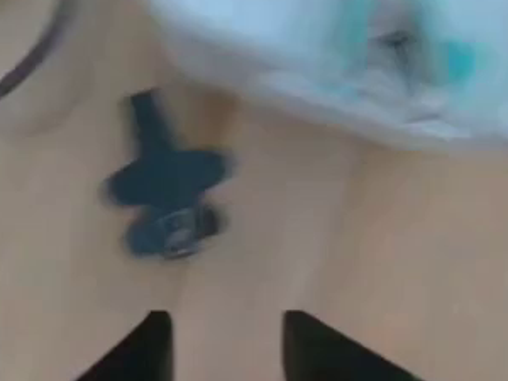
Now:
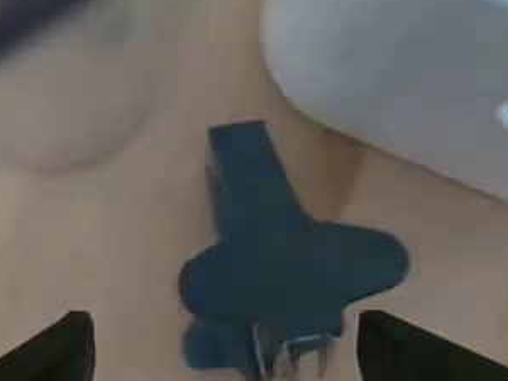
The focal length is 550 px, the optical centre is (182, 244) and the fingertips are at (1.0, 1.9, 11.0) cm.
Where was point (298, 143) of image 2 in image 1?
[187, 99]
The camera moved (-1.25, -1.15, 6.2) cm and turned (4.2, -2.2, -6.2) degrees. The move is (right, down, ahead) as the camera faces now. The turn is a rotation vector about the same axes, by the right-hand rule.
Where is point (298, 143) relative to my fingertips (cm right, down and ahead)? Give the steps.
In image 1: (187, 99)
Lens distortion: small
Without the rotation = (187, 99) rotated by (-4.2, 2.2, 6.2) degrees = (221, 144)
Disparity in x = 221 - 298 = -77 px
Pixels from centre = 221 - 182 = 39 px
Depth = (focal length * move right - pixels from centre * move ahead) / disparity = (550 * (-1.25) - 39 * 6.2) / (-77) = (-687.5 - 241.8) / (-77) = -929.3 / (-77) = 12.1 cm
Right of the camera = (x - centre x) * depth / focal length = (298 - 182) * 12.1 / 550 = 2.6 cm
Down from the camera = (y - centre y) * depth / focal length = (143 - 244) * 12.1 / 550 = -2.2 cm
Offset = (right, down, depth) - fingertips = (2.6, -2.2, 12.1) - (1.0, 1.9, 11.0) = (1.6, -4.1, 1.1) cm
If I closed now, would that point be between the fingertips? no
